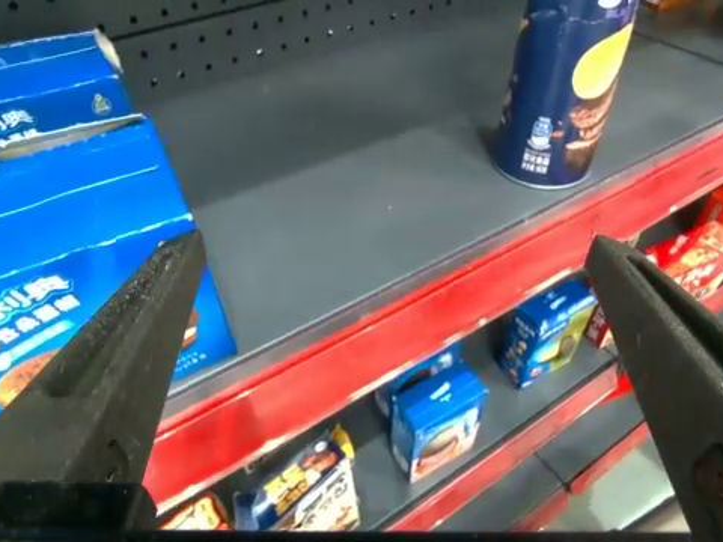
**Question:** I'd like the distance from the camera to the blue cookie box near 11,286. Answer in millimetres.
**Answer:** 157 millimeters.

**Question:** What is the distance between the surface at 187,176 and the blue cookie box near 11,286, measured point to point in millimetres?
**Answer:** 196 millimeters.

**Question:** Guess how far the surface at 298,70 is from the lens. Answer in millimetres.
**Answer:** 454 millimeters.

